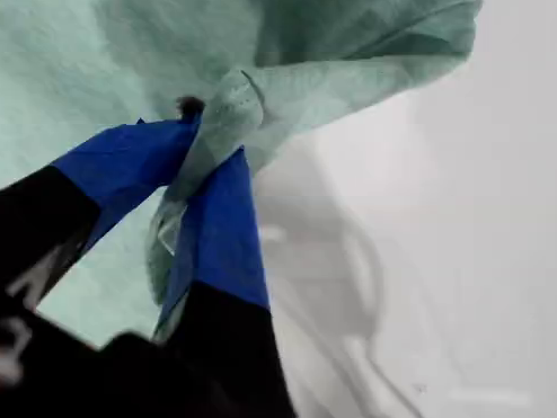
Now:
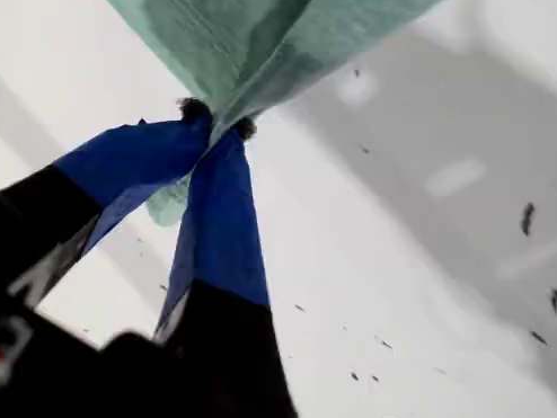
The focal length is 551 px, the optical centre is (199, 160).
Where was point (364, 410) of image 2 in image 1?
out of view
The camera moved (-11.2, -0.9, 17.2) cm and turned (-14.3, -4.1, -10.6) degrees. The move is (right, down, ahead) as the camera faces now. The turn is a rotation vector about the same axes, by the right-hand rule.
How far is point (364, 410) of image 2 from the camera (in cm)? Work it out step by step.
Match in image 1: out of view, so can't triangulate
Estimated depth: about 25.2 cm
